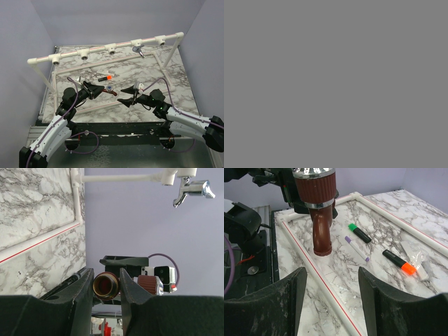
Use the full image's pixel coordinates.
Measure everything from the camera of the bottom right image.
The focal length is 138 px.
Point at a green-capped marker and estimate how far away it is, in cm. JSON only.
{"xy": [360, 233], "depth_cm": 49.1}
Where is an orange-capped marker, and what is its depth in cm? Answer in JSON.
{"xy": [398, 262], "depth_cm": 40.4}
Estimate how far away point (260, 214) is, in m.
0.602
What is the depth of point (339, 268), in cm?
40.5
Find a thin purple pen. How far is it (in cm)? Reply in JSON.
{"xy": [357, 248], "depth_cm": 44.8}
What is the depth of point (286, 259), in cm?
43.1
